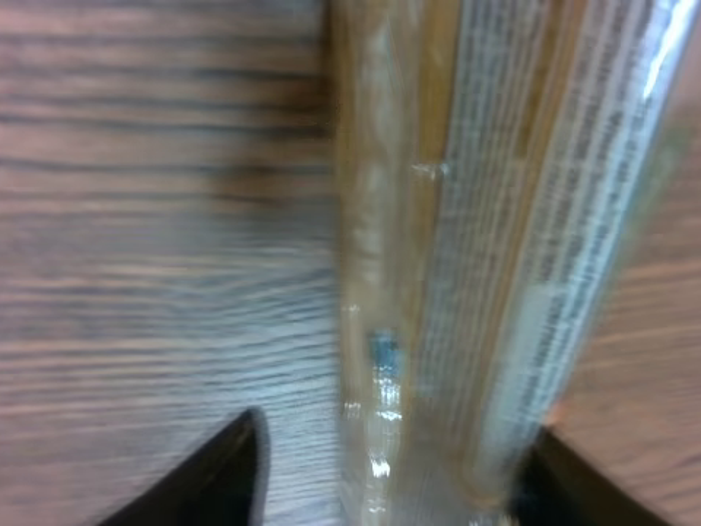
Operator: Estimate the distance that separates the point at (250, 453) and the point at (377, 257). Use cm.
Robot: 5.9
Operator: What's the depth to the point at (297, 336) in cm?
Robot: 14.2
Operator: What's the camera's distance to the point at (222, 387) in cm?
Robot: 14.7
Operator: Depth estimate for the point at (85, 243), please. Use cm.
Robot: 12.5
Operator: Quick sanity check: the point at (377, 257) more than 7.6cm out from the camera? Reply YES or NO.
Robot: YES.
